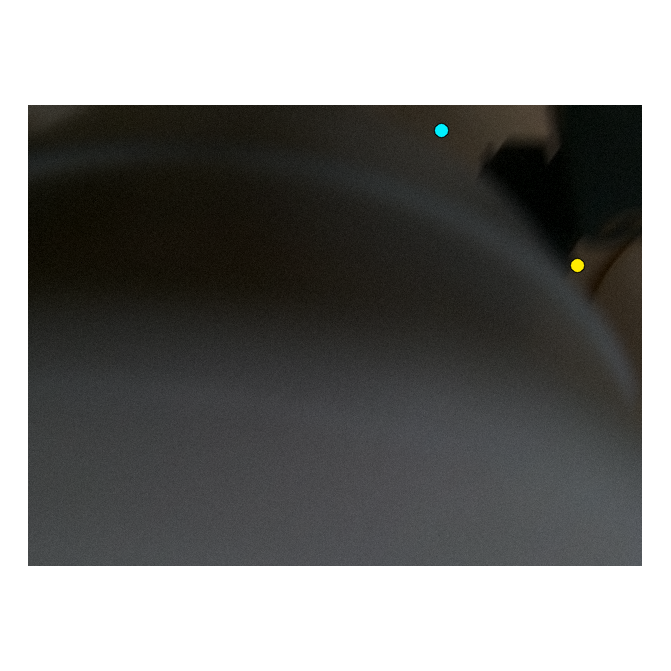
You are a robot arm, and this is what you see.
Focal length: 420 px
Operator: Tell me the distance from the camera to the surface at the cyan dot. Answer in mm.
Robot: 146
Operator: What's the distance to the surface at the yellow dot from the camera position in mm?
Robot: 182
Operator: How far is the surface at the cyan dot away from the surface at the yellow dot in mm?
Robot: 87
